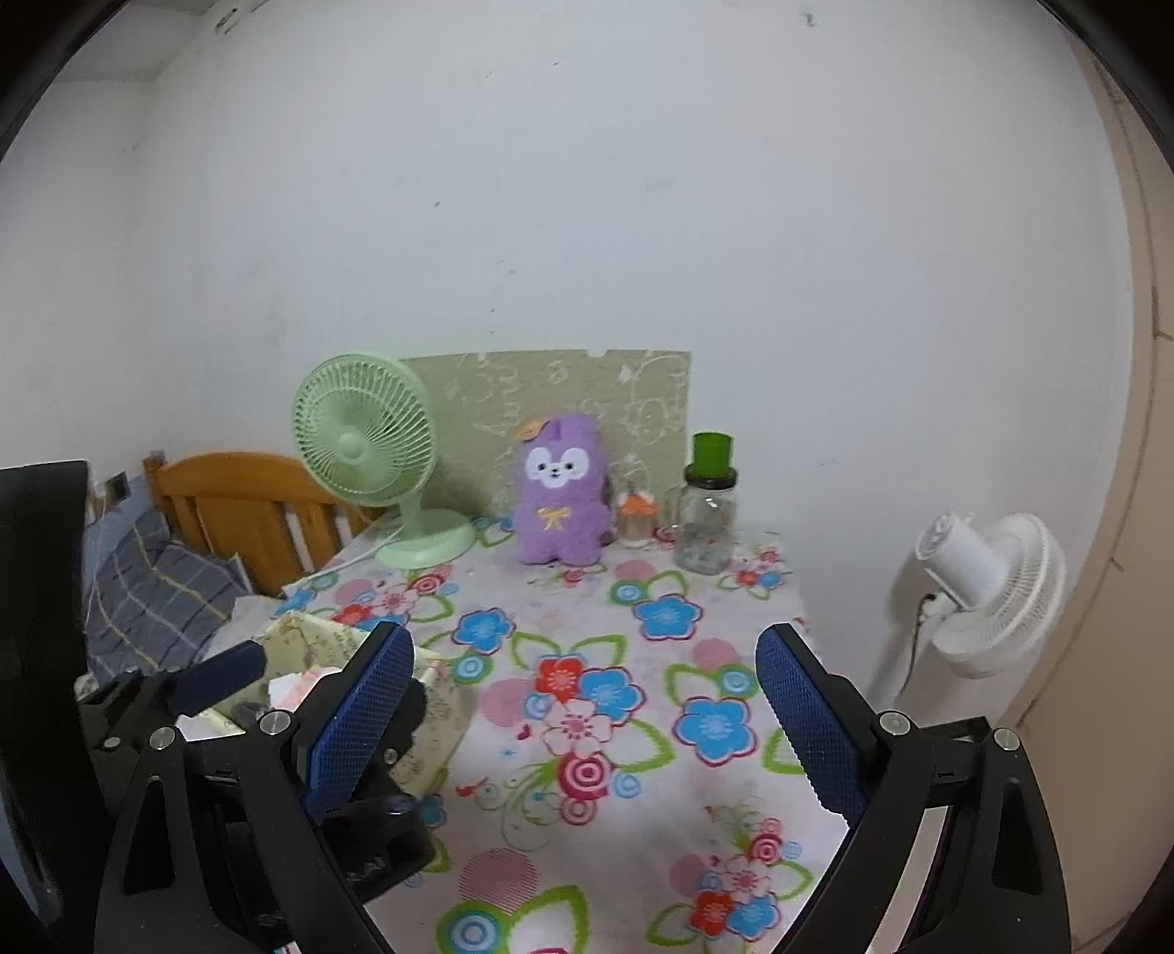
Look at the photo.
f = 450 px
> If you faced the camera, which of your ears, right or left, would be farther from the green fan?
left
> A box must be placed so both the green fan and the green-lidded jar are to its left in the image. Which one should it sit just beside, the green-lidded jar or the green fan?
the green-lidded jar
